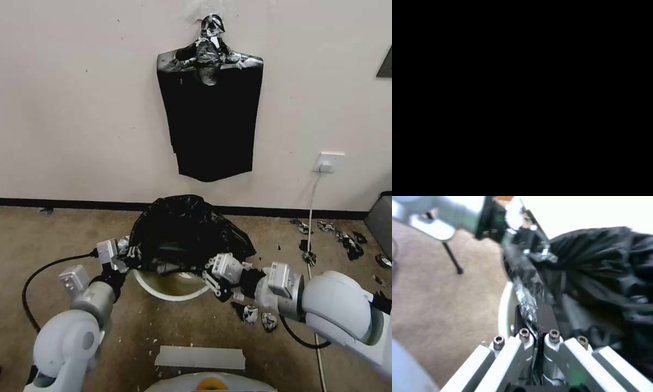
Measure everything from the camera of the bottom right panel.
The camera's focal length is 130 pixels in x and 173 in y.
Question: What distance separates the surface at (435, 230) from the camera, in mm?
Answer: 240

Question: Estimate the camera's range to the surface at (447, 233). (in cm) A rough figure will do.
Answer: 25

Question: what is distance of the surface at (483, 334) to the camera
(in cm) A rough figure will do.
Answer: 58

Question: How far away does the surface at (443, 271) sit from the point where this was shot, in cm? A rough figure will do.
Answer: 75

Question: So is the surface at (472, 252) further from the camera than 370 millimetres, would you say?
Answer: Yes

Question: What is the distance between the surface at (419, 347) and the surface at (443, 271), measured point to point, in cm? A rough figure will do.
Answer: 36

